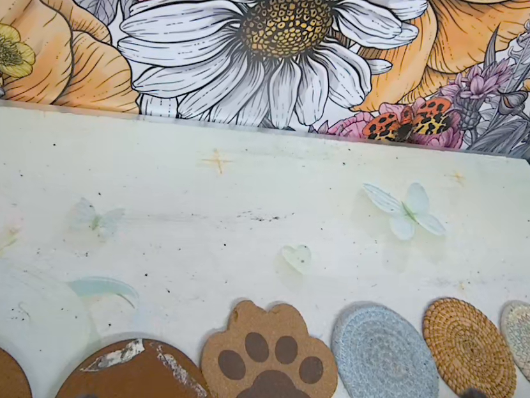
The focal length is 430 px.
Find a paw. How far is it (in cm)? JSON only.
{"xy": [271, 388], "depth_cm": 34.4}
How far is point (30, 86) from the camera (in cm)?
45.0
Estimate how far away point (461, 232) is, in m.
0.57
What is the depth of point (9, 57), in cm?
42.2
